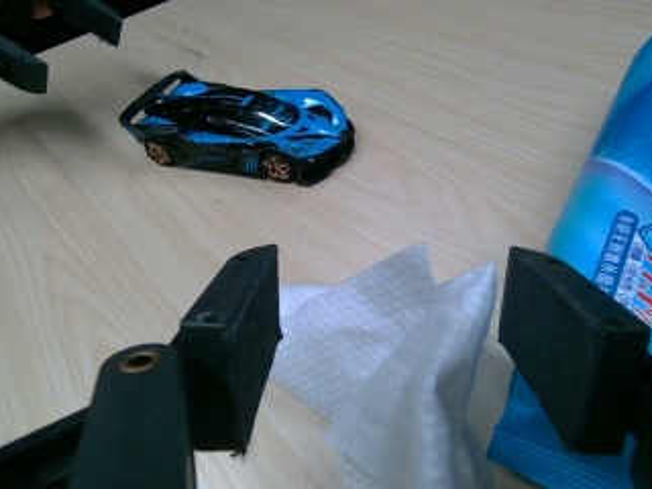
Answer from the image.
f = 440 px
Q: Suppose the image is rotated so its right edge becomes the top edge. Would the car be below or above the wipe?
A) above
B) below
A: B
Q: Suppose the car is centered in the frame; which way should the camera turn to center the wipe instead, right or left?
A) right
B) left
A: A
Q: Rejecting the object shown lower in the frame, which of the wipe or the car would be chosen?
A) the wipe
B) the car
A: B
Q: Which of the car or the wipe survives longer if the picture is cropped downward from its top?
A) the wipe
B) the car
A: A
